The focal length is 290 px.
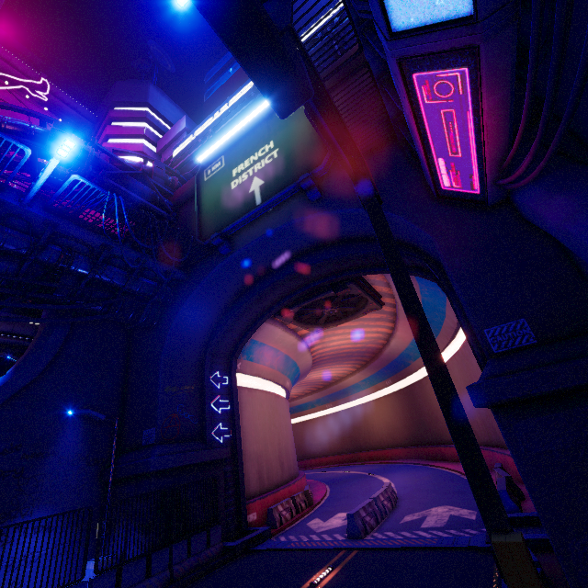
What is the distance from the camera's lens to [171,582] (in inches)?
402

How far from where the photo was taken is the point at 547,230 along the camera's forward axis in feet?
21.8

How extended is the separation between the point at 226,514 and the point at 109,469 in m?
5.83

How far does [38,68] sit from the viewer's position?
3391cm

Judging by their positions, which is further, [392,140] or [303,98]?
[392,140]

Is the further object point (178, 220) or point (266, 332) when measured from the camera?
point (266, 332)

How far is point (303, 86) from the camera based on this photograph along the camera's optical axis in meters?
2.09

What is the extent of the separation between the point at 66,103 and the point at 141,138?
8252 millimetres

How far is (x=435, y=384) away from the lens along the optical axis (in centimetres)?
304

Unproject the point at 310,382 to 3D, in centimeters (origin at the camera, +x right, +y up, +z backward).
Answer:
(267, -1391, -4612)

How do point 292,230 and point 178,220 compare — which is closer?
point 292,230

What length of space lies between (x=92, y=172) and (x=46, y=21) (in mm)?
56598

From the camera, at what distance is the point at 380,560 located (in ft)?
30.3

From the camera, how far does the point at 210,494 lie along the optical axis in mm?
12922

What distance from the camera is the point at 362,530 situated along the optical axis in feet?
38.1

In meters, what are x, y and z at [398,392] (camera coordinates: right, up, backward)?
(12.98, -12.29, -36.59)

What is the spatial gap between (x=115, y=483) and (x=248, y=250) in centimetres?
1189

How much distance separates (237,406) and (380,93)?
53.7 ft

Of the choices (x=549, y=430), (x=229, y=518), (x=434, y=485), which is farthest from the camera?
(x=434, y=485)

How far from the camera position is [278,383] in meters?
24.8

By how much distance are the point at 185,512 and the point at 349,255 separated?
496 inches

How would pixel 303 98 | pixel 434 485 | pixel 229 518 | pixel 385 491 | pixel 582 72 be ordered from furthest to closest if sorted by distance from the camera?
pixel 434 485 > pixel 385 491 > pixel 229 518 > pixel 582 72 > pixel 303 98

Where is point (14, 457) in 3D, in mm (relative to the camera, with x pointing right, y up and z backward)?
(-10646, -6241, -11188)
